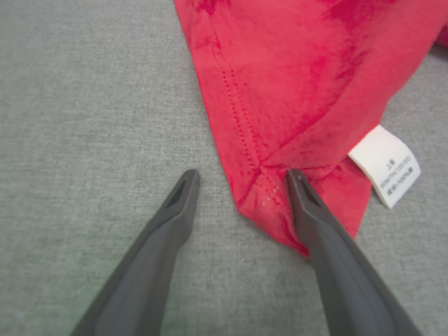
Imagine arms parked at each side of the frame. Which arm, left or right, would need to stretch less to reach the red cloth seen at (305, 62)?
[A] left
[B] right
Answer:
[B] right
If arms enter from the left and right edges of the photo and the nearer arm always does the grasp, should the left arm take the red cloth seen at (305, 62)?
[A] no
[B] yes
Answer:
[A] no
